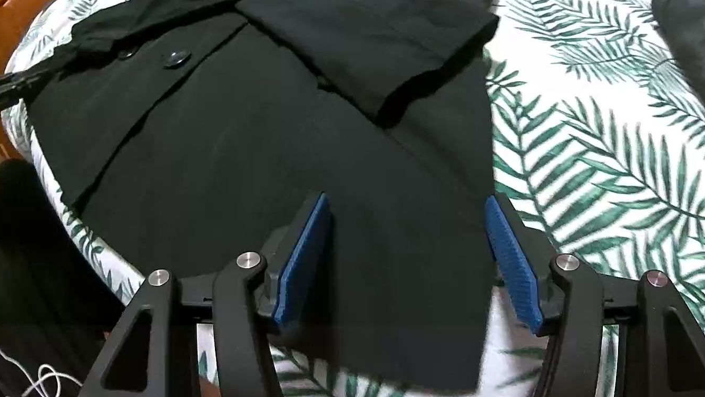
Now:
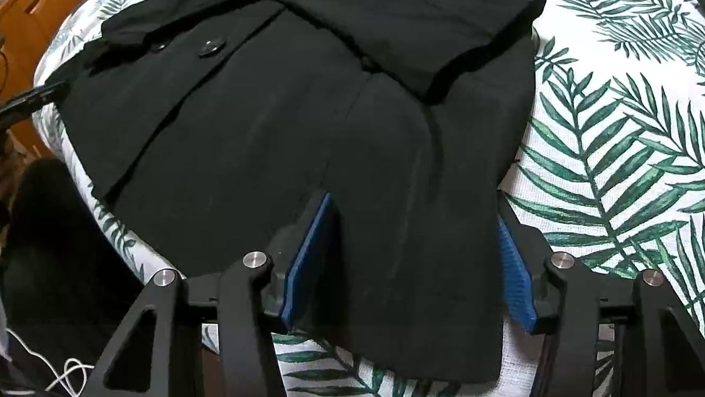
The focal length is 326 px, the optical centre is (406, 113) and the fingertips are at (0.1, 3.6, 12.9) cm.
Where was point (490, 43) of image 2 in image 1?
[442, 67]
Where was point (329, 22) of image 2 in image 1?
[289, 40]
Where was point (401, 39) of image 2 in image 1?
[357, 60]
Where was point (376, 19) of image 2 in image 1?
[334, 38]
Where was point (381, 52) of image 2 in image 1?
[337, 72]
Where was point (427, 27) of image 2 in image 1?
[381, 48]
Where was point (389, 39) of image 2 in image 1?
[345, 59]
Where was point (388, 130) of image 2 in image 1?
[345, 151]
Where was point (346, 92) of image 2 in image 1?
[304, 112]
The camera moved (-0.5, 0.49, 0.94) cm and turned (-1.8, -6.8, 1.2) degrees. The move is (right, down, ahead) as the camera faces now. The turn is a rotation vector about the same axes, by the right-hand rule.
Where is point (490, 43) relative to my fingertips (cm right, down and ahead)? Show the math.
Same point in image 1: (442, 67)
Lens distortion: too large to triangulate
Depth ≈ 16.7 cm
Right of the camera ≈ 4.5 cm
Down from the camera ≈ -3.7 cm
Offset = (right, down, depth) − fingertips = (4.5, -3.7, 16.7) − (0.1, 3.6, 12.9) = (4.4, -7.3, 3.8) cm
Is that point where the fingertips would close? no
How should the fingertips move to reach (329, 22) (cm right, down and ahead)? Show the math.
Same point in image 1: (289, 40)
Lens distortion: small
With the camera's turn undone = (289, 40) rotated by (1.8, 6.8, -1.2) degrees = (329, 34)
Shift in y = 34 − 22 = 12 px
Pixels from centre = 34 − 113 = -79 px
Depth = (focal length × move down − pixels from centre × move ahead) / shift = (326 × 0.49 − (-79) × 0.94) / 12 = (159.74 − (-74.26)) / 12 = 234 / 12 = 19.5 cm
Right of the camera ≈ -4.8 cm
Down from the camera ≈ -5.7 cm
Offset = (right, down, depth) − fingertips = (-4.8, -5.7, 19.5) − (0.1, 3.6, 12.9) = (-4.9, -9.3, 6.6) cm
Is that point where the fingertips would close? no
